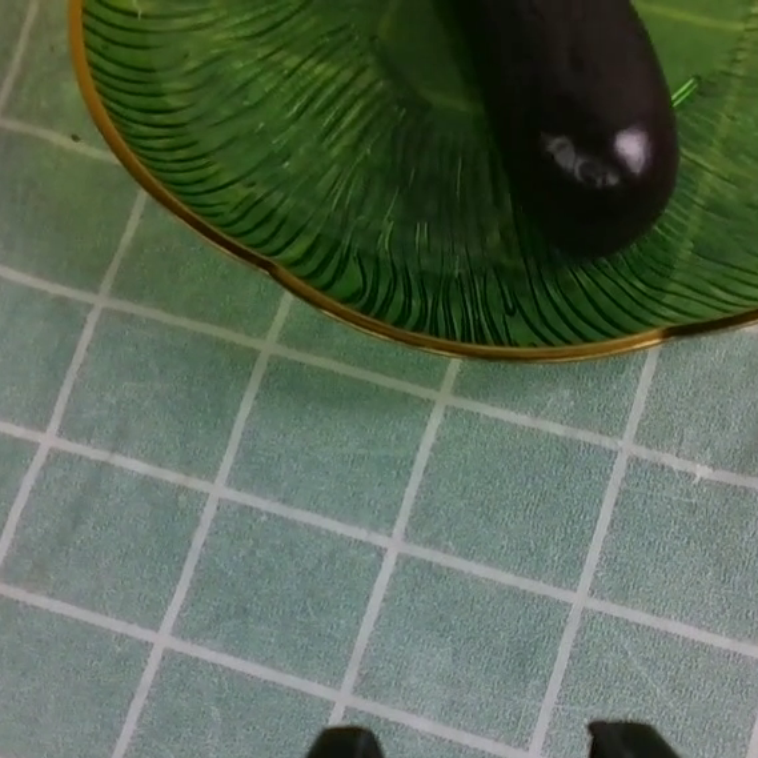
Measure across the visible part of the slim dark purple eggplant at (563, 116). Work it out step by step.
Physical span ≈ 4.2 cm
Edges: (496, 138), (665, 83)
Span in the image = sqrt((665 - 496)^2 + (138 - 83)^2) = 178 px
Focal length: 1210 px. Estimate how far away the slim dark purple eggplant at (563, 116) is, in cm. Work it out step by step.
Distance = focal length * physical span / span in the image = 1210 * 4.2 / 178 = 28.6 cm
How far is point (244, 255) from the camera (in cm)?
28.0
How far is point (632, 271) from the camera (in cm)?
30.3
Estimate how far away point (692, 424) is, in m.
0.297
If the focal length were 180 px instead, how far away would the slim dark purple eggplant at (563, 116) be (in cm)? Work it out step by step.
Distance = focal length * physical span / span in the image = 180 * 4.2 / 178 = 4.2 cm
